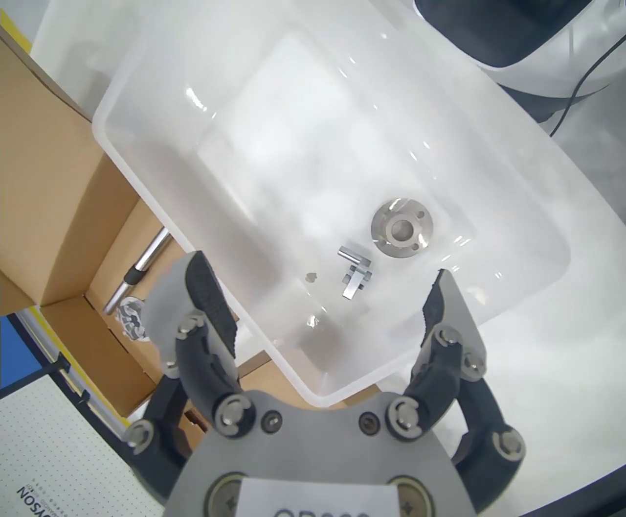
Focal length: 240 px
### how far away is the round metal flange at pixel (401, 228) from the camera in this shot
Give it in inches.
8.6 inches

### distance camera the small metal bracket at pixel (355, 277)
Give it in inches.
9.5 inches

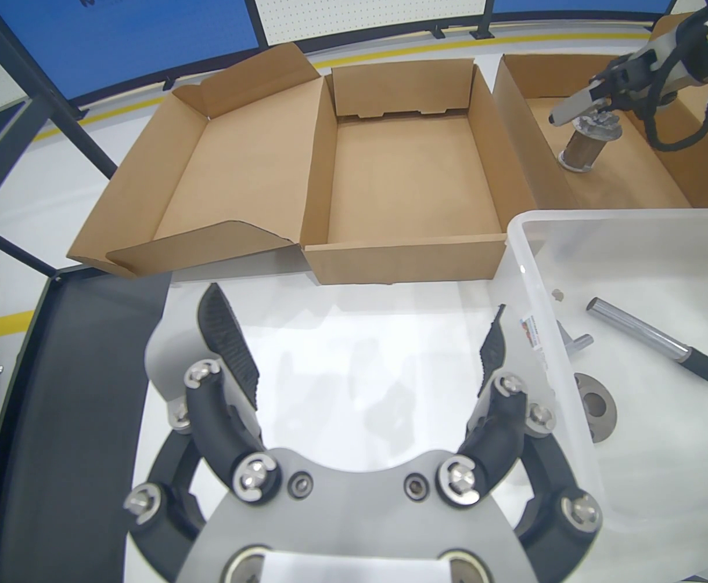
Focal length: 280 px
### how far away is the white tabletop at pixel (384, 362) from the camera in this shot
Give it in inches.
10.3 inches

### distance camera the small bolt at pixel (575, 343)
Give it in inches.
9.8 inches

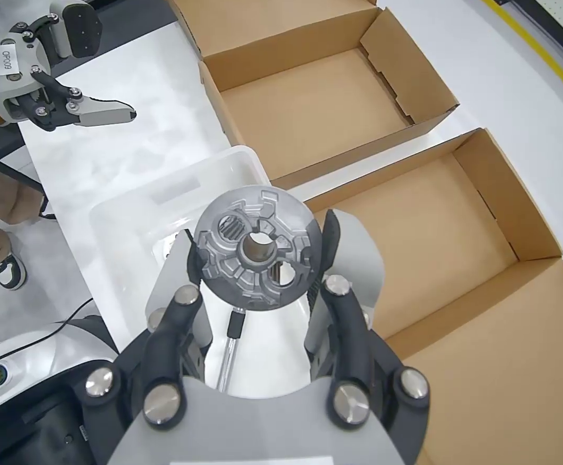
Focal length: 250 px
### how far away is the spot at (197, 80) from the camera in this shot
Give it in inches.
15.7 inches

### distance camera the round grey metal disc at pixel (256, 249)
Give it in inches.
4.4 inches

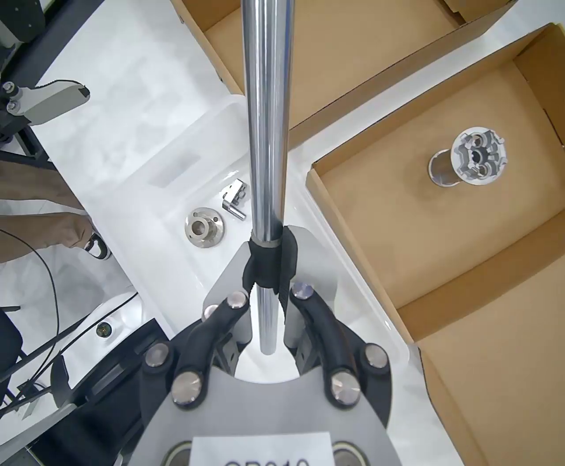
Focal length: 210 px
### how far away is the long shiny steel rod at pixel (265, 110) from the camera in this shot
Give it in inches.
3.1 inches

### distance camera the spot at (223, 227)
Give it in inches.
11.7 inches

